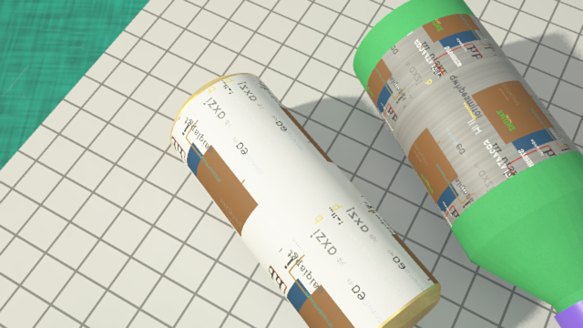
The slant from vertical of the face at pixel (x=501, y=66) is 64 degrees.
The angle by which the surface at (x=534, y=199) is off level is 19 degrees.
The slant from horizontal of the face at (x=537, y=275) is 66 degrees.
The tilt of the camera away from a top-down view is 28 degrees.
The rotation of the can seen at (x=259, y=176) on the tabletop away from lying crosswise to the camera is 53 degrees.
